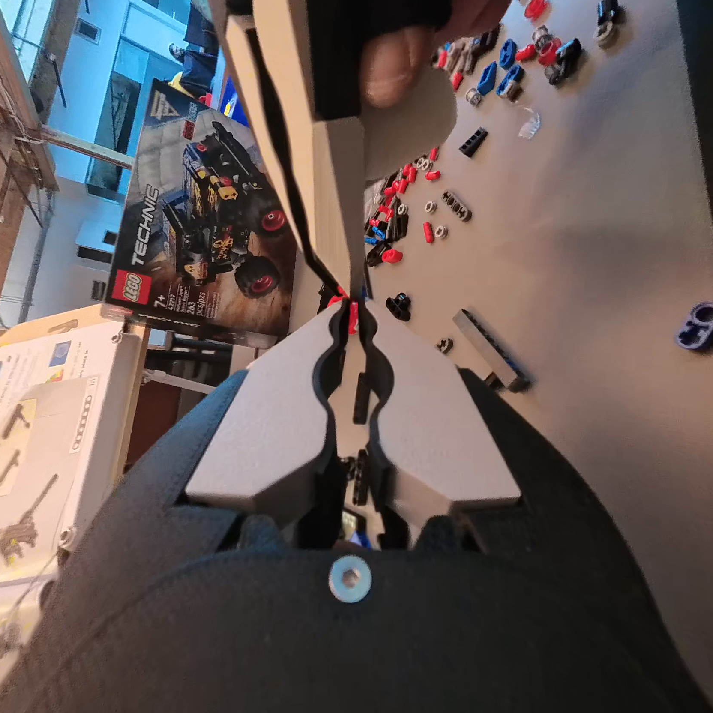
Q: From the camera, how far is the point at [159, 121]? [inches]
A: ~14.1 in.
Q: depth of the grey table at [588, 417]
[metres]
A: ~0.137 m.
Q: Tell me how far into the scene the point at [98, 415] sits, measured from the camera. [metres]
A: ~0.334 m.
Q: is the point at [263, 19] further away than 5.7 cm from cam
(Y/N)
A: Y.
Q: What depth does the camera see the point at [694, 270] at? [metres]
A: ~0.114 m.
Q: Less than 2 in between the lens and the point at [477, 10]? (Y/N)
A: N.
